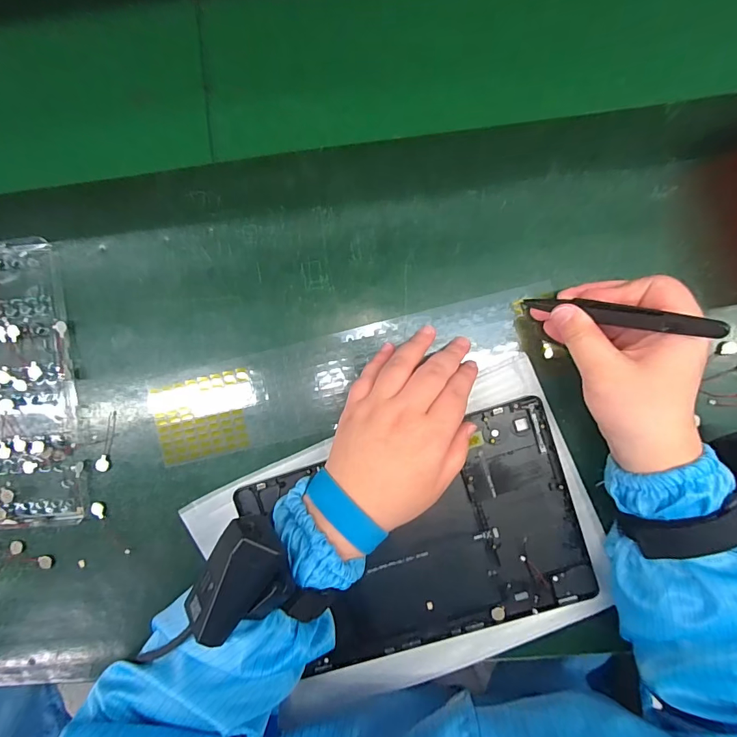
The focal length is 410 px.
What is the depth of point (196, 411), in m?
0.315
